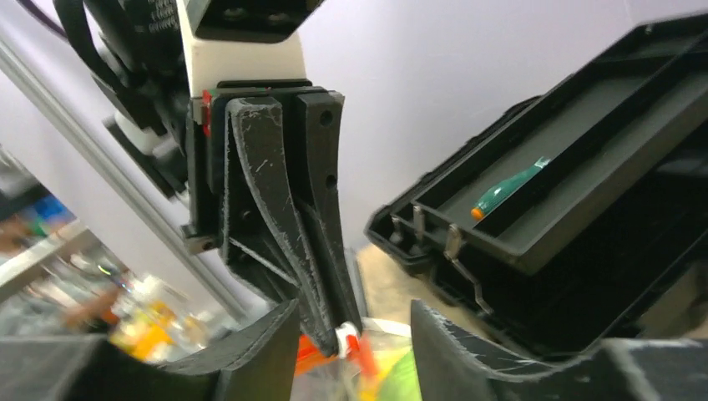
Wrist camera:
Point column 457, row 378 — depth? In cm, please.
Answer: 7.5 centimeters
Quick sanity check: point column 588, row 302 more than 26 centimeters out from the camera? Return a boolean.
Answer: true
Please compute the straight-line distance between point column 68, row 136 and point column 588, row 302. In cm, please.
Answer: 87.4 centimeters
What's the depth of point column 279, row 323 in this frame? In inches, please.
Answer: 4.1 inches
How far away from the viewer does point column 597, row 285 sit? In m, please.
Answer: 0.378 meters
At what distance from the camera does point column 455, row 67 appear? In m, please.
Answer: 0.716 meters
